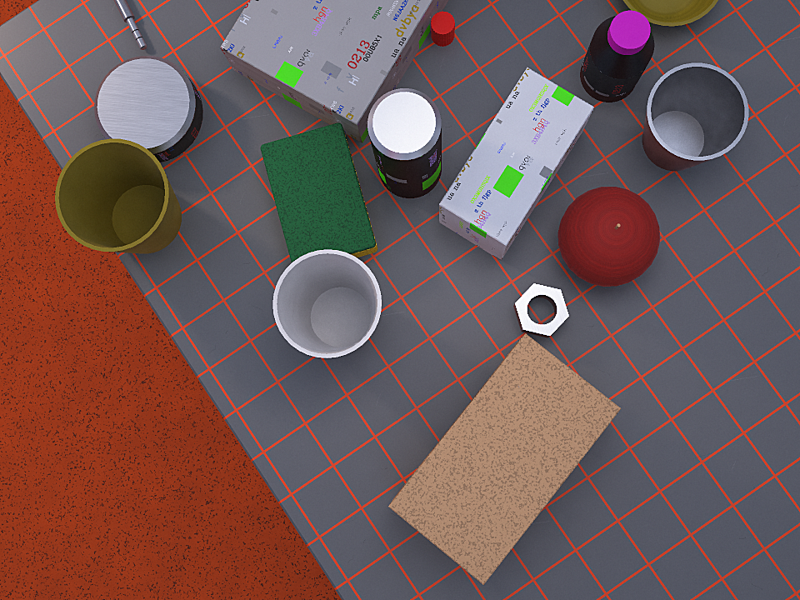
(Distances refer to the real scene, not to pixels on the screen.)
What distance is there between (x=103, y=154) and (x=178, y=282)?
124mm

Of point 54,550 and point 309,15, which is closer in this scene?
point 309,15

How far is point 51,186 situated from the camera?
1503 millimetres

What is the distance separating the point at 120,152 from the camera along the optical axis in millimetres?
791

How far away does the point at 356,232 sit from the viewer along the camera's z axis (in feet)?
2.68

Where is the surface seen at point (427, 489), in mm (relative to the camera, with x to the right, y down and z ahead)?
(20, 138, 735)

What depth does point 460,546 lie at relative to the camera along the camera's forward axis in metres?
0.73

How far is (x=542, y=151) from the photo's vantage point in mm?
776

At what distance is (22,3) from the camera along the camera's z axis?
153.9 centimetres

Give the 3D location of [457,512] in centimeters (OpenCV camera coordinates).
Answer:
(4.1, 15.4, 73.2)

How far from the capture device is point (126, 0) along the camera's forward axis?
87.6 centimetres

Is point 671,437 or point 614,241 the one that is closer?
point 614,241

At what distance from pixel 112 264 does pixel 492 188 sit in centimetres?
86.5

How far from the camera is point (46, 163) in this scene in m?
1.51

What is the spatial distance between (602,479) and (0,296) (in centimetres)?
101.9

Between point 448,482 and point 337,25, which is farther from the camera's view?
point 337,25

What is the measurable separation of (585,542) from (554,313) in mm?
186
